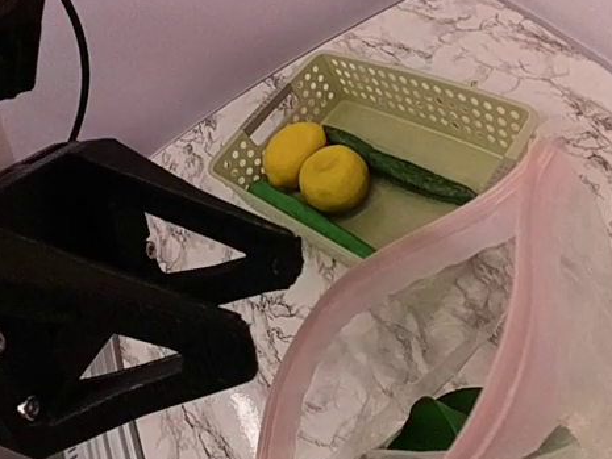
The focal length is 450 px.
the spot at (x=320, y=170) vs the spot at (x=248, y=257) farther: The spot at (x=320, y=170).
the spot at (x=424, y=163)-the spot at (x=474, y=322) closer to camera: The spot at (x=474, y=322).
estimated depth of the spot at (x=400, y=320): 16.0 in.
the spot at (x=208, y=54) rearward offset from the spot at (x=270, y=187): 7.6 in.
